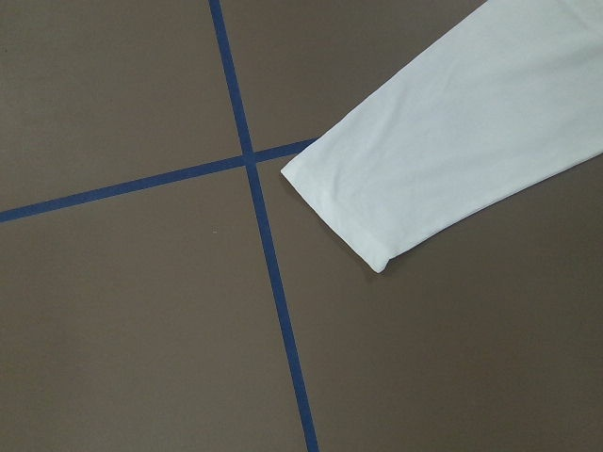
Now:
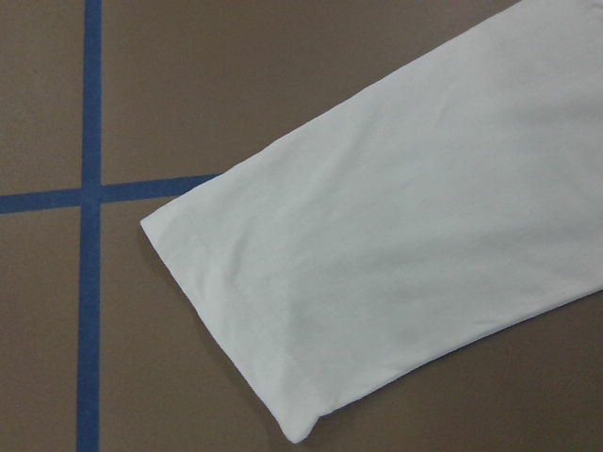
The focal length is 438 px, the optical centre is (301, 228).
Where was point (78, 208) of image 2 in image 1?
[244, 167]
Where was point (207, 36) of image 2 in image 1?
[296, 47]
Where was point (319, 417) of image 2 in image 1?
[389, 259]
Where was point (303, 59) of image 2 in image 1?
[358, 56]
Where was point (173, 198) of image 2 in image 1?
[295, 155]
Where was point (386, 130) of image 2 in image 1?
[413, 97]
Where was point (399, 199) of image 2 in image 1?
[423, 140]
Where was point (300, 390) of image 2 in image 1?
[378, 249]
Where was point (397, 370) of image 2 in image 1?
[427, 234]
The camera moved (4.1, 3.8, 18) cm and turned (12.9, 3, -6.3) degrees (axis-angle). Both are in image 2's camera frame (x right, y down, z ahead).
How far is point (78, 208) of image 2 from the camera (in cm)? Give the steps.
Same point in image 1: (244, 167)
Lens distortion: small
With the camera's turn undone = (244, 167) rotated by (-12.9, -3, 6.3) degrees = (223, 259)
Shift in x = 223 - 78 = 145 px
Pixels from centre = 223 - 301 = -78 px
Depth = (focal length · move right - pixels from centre · move ahead) / shift = (438 · 4.1 - (-78) · 18) / 145 = (1795.8 - (-1404)) / 145 = 3199.8 / 145 = 22.1 cm
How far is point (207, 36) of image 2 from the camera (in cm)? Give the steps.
Same point in image 1: (296, 47)
Lens distortion: small
With the camera's turn undone = (296, 47) rotated by (-12.9, -3, 6.3) degrees = (287, 153)
Shift in y = 153 - 36 = 117 px
Pixels from centre = 153 - 228 = -75 px
Depth = (focal length · move down - pixels from centre · move ahead) / shift = (438 · 3.8 - (-75) · 18) / 117 = (1664.4 - (-1350)) / 117 = 3014.4 / 117 = 25.8 cm
